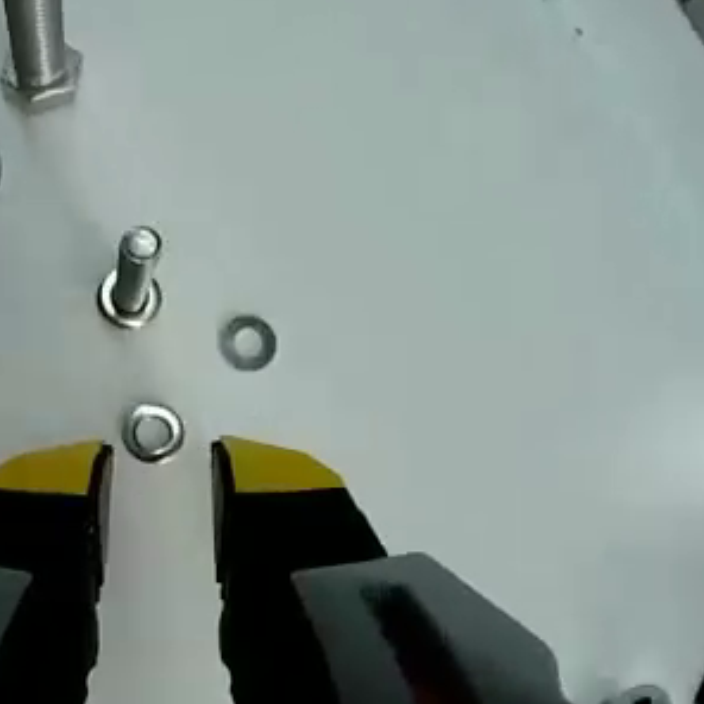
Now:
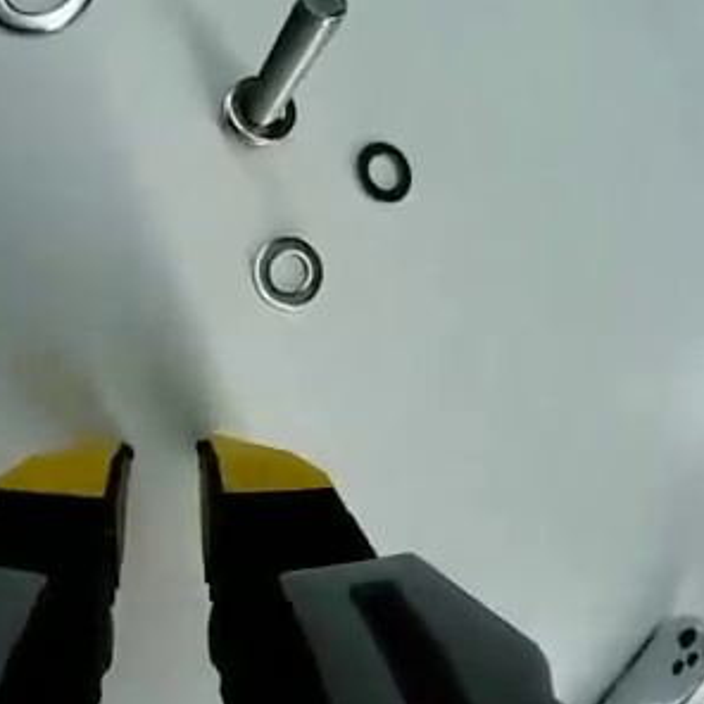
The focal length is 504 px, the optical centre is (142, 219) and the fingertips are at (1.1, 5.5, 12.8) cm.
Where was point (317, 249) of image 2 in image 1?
[179, 415]
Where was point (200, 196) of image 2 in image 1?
[77, 370]
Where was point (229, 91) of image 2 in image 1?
[105, 278]
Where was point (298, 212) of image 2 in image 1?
[163, 383]
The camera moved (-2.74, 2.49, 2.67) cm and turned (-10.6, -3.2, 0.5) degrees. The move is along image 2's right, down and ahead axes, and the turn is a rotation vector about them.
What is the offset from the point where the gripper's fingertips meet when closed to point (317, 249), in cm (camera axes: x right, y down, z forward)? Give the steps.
Match in image 1: (179, 415)
Lens distortion: small
Without the rotation = (179, 415) rotated by (10.6, 3.2, -0.5) degrees = (206, 314)
Parallax in x = 206 - 317 = -111 px
Pixels from centre = 206 - 142 = 64 px
Depth = (focal length · move right - pixels from centre · move ahead) / parallax = (504 · (-2.74) - 64 · 2.67) / (-111) = (-1380.96 - 170.88) / (-111) = -1551.84 / (-111) = 14.0 cm
Right of the camera ≈ 5.1 cm
Down from the camera ≈ 0.9 cm
From the fingertips = (right, down, depth) - fingertips = (5.1, 0.9, 14.0) - (1.1, 5.5, 12.8) = (4.0, -4.6, 1.2) cm
Between the fingers? no
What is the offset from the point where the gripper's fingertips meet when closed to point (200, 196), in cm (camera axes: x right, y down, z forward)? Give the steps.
Match in image 1: (77, 370)
Lens distortion: small
Without the rotation = (77, 370) rotated by (10.6, 3.2, -0.5) degrees = (108, 273)
Parallax in x = 108 - 200 = -92 px
Pixels from centre = 108 - 142 = -34 px
Depth = (focal length · move right - pixels from centre · move ahead) / parallax = (504 · (-2.74) - (-34) · 2.67) / (-92) = (-1380.96 - (-90.78)) / (-92) = -1290.18 / (-92) = 14.0 cm
Right of the camera = (x - centre x) · depth / focal length = (200 - 142) · 14.0 / 504 = 1.6 cm
Down from the camera = (y - centre y) · depth / focal length = (196 - 219) · 14.0 / 504 = -0.6 cm
From the fingertips = (right, down, depth) - fingertips = (1.6, -0.6, 14.0) - (1.1, 5.5, 12.8) = (0.5, -6.1, 1.2) cm
Between the fingers? no
